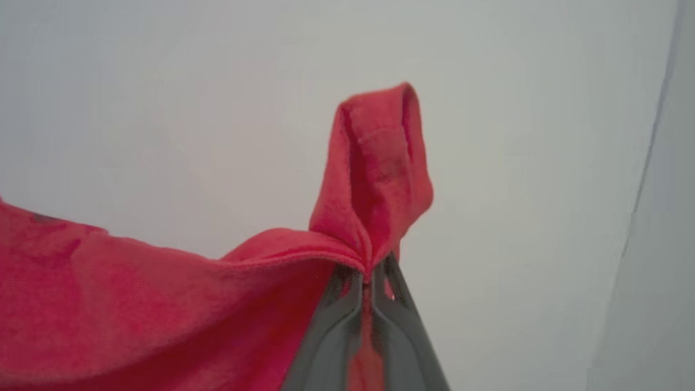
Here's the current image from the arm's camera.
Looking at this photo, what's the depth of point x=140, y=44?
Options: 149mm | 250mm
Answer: 250mm
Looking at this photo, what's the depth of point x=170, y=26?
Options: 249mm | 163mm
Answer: 249mm
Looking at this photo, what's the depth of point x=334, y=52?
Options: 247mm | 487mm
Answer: 247mm
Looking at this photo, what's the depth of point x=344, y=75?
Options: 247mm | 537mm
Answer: 247mm
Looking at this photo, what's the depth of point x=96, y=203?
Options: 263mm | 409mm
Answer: 263mm
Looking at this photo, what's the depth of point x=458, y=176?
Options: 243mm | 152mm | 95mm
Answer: 243mm
